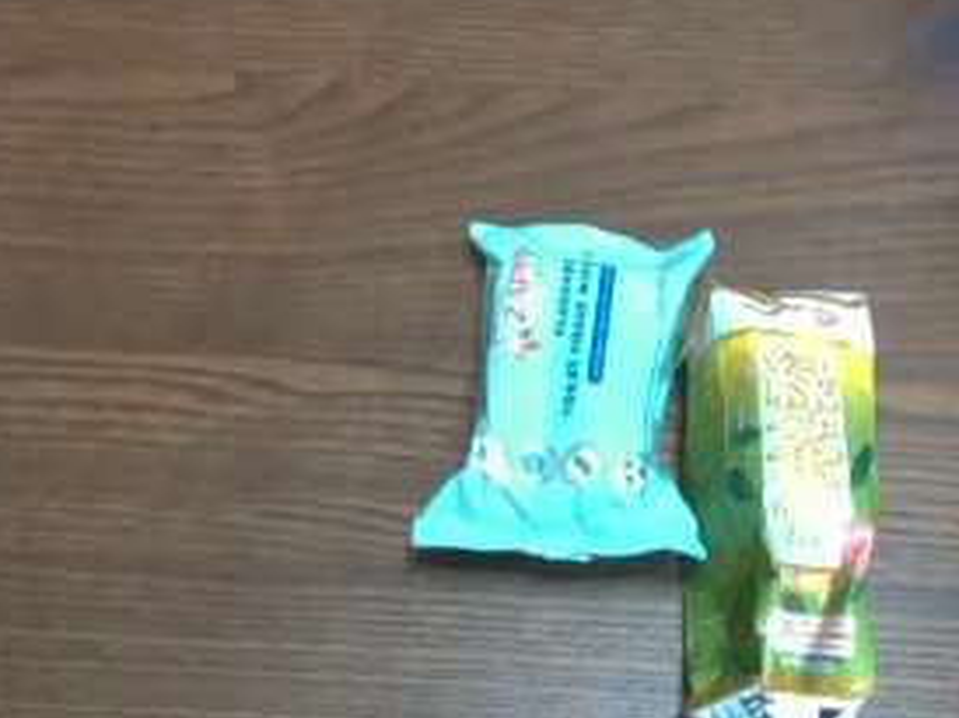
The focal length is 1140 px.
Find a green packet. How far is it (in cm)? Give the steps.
Location: (775, 478)
Edge pixels: (701, 527), (873, 527)
Span in pixels = 873 − 701 = 172 px
Actual span ≈ 5.1 cm
Depth = focal length × actual span / span in pixels = 1140 × 5.1 / 172 = 33.8 cm
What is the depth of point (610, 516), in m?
0.339
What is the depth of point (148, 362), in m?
0.384
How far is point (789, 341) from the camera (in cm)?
34.1
